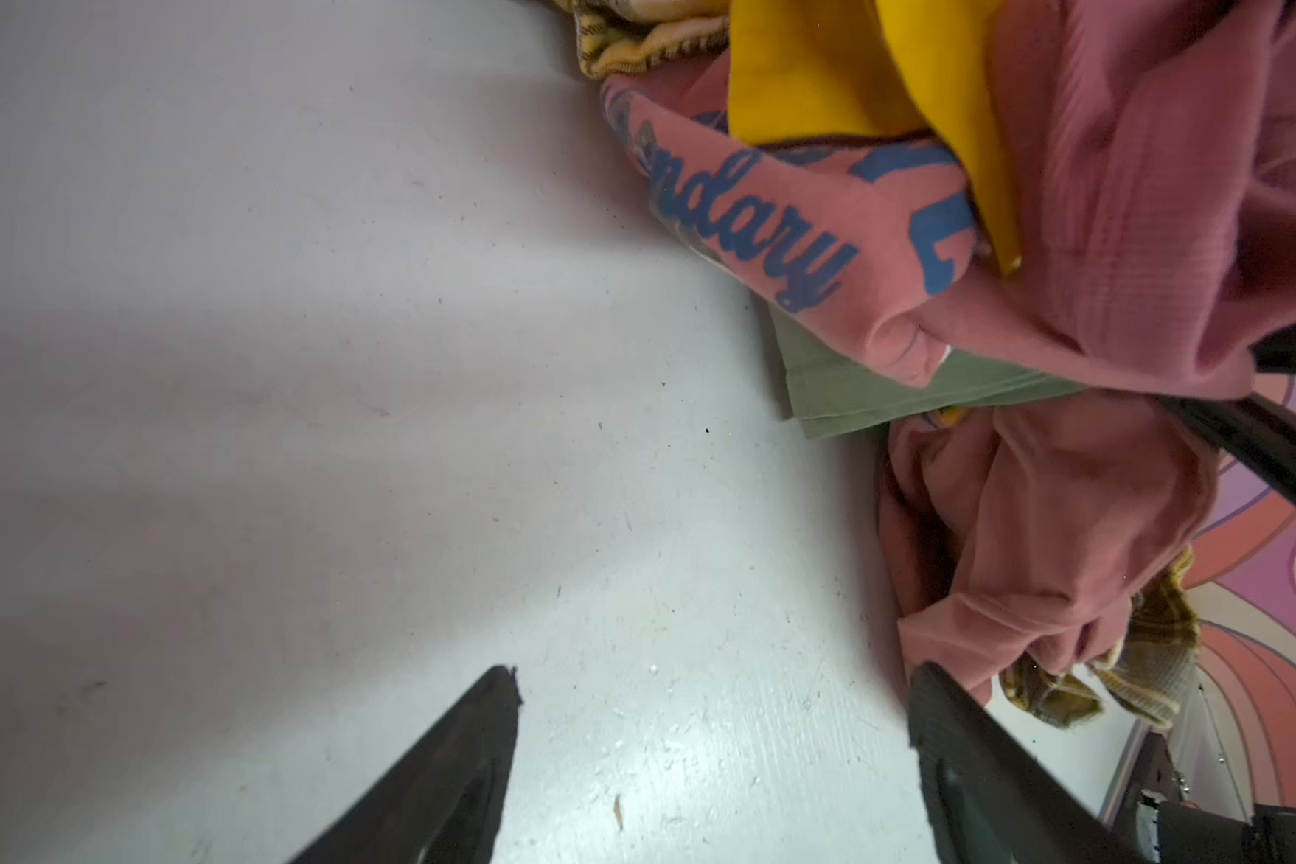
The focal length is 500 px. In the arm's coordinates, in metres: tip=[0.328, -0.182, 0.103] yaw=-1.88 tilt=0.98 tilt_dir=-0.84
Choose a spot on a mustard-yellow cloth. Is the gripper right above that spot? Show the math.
Mustard-yellow cloth: at (867, 88)
Spot straight below the gripper: (537, 657)
Error right in the picture ≈ 0.026 m
Error up in the picture ≈ 0.132 m
Picture right, in the arm's axes = (cos(yaw), sin(yaw)) = (cos(-1.88), sin(-1.88)) = (-0.304, -0.953)
Picture up, in the arm's axes = (-sin(yaw), cos(yaw)) = (0.953, -0.304)
Move = error right × picture right + error up × picture up = 0.026 × (-0.304, -0.953) + 0.132 × (0.953, -0.304) = (0.118, -0.065) m
New position = tip + move = (0.328, -0.182) + (0.118, -0.065) = (0.446, -0.247) m
Distance to move = √(0.118² + (-0.065)²) = 0.135 m
Lined up (within 0.02 m)? 0.135 ≥ 0.02, so no
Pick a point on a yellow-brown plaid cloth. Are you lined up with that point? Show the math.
Yellow-brown plaid cloth: at (1143, 677)
Spot straight below the gripper: (537, 657)
Error right in the picture ≈ 0.205 m
Error up in the picture ≈ -0.012 m
Picture right, in the arm's axes = (cos(yaw), sin(yaw)) = (cos(-1.88), sin(-1.88)) = (-0.304, -0.953)
Picture up, in the arm's axes = (-sin(yaw), cos(yaw)) = (0.953, -0.304)
Move = error right × picture right + error up × picture up = 0.205 × (-0.304, -0.953) + (-0.012) × (0.953, -0.304) = (-0.074, -0.192) m
New position = tip + move = (0.328, -0.182) + (-0.074, -0.192) = (0.254, -0.374) m
Distance to move = √((-0.074)² + (-0.192)²) = 0.206 m
Lined up (within 0.02 m)? 0.206 ≥ 0.02, so no
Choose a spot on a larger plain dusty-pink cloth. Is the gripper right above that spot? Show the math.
Larger plain dusty-pink cloth: at (1202, 106)
Spot straight below the gripper: (537, 657)
Error right in the picture ≈ 0.060 m
Error up in the picture ≈ 0.103 m
Picture right, in the arm's axes = (cos(yaw), sin(yaw)) = (cos(-1.88), sin(-1.88)) = (-0.304, -0.953)
Picture up, in the arm's axes = (-sin(yaw), cos(yaw)) = (0.953, -0.304)
Move = error right × picture right + error up × picture up = 0.060 × (-0.304, -0.953) + 0.103 × (0.953, -0.304) = (0.080, -0.088) m
New position = tip + move = (0.328, -0.182) + (0.080, -0.088) = (0.408, -0.270) m
Distance to move = √(0.080² + (-0.088)²) = 0.119 m
Lined up (within 0.02 m)? 0.119 ≥ 0.02, so no
